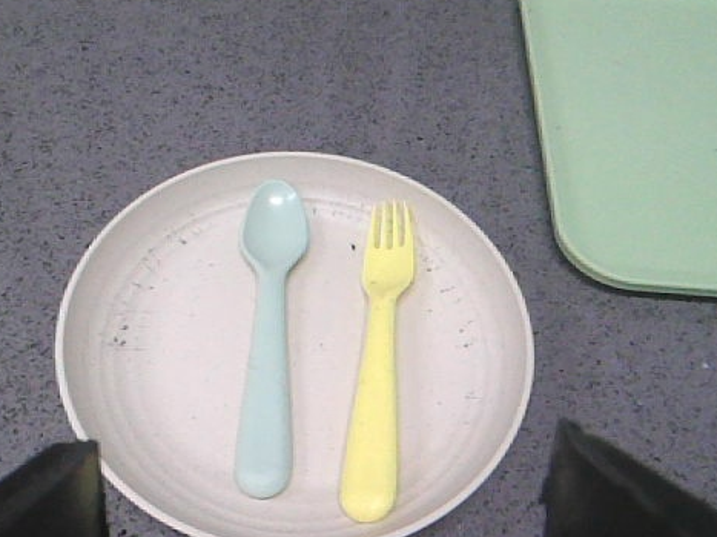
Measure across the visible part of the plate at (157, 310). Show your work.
Actual span ~ 19.5 cm
Edge pixels: (56, 354), (531, 354)
Apparent span = 531 - 56 = 475 px
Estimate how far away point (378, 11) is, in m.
0.486
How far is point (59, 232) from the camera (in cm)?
36.8
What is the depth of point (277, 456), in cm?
30.3
